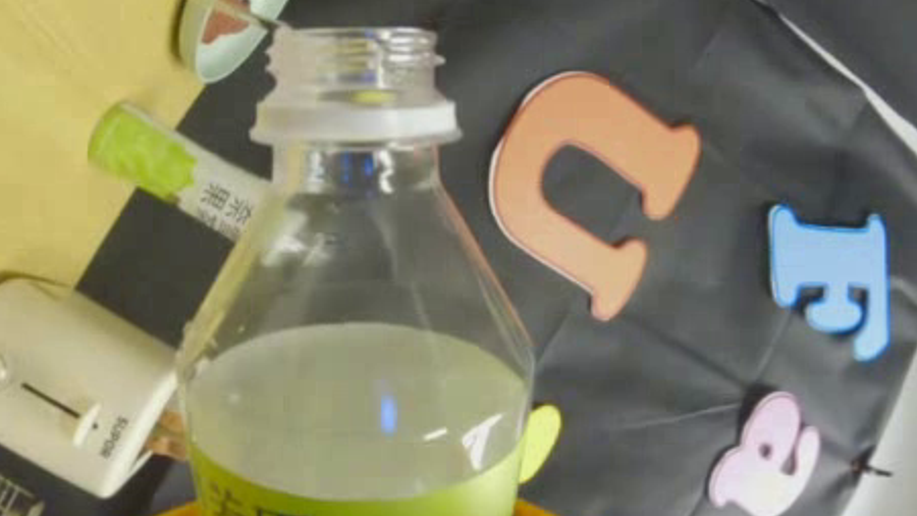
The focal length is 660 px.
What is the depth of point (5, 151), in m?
0.48
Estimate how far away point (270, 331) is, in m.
0.10
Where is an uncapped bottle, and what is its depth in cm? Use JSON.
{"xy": [353, 417], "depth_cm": 9.3}
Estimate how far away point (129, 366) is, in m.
0.54
